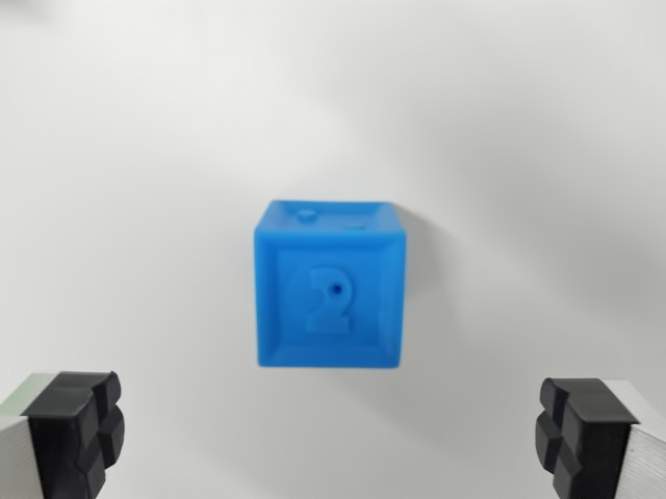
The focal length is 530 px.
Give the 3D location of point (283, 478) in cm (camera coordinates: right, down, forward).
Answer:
(-3.0, 11.7, 27.2)

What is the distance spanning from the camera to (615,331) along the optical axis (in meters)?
0.249

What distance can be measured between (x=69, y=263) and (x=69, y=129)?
60 millimetres

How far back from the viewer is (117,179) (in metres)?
0.229

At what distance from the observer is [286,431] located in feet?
0.868

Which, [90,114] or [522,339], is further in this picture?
[522,339]

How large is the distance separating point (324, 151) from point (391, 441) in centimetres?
14.8

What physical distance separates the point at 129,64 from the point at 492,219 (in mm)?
167

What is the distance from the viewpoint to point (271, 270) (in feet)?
0.625

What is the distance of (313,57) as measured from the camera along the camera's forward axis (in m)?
0.216

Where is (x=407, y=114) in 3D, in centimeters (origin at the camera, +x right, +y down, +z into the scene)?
(2.8, -5.7, 22.2)

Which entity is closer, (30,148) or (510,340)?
(30,148)

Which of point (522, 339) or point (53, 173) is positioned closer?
point (53, 173)

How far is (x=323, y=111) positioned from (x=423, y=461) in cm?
17.9

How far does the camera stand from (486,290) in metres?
0.244

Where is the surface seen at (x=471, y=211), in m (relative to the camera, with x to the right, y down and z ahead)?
(0.058, -0.018, 0.233)

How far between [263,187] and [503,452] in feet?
0.583

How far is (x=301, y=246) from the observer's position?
19.0cm

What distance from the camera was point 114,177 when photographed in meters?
0.229

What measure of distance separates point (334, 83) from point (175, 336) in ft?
0.449

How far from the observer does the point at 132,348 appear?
0.252 m
